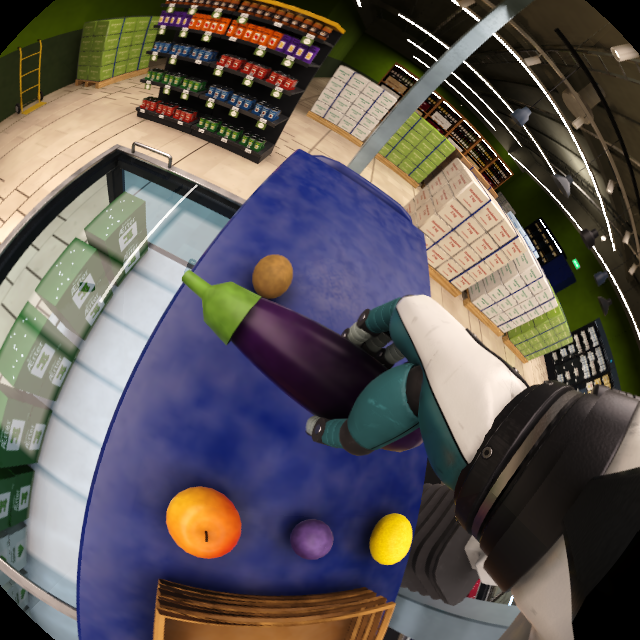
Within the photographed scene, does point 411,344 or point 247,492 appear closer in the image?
point 411,344

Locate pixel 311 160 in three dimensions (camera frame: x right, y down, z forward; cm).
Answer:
(-2.2, -41.1, 55.6)

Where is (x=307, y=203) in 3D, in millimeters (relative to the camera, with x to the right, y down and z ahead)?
(-25, -233, 463)

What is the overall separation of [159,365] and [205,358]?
0.177 feet

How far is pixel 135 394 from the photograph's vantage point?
203 mm

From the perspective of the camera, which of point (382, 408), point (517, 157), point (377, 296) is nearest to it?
point (382, 408)

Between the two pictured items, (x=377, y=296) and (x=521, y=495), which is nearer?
(x=521, y=495)

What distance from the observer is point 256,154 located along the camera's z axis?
2.102 m

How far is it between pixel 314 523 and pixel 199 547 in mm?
125

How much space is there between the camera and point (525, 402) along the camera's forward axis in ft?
0.163

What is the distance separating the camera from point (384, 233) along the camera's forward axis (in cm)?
56.0

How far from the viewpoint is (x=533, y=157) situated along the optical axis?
26.185 ft

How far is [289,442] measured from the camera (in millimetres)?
266

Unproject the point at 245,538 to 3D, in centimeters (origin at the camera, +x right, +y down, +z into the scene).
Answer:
(-8.1, 23.7, 19.0)

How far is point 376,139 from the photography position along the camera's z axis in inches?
83.10

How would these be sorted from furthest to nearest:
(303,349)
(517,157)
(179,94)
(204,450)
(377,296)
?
1. (517,157)
2. (179,94)
3. (377,296)
4. (204,450)
5. (303,349)

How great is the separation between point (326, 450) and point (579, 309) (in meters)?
9.999

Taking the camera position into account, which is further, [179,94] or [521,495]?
[179,94]

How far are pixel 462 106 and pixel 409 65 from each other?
10.694 feet

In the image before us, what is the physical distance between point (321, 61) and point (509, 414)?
282.9cm

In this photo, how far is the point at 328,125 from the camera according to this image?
3681 mm

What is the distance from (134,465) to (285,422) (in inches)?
7.07

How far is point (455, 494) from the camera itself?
2.27 inches
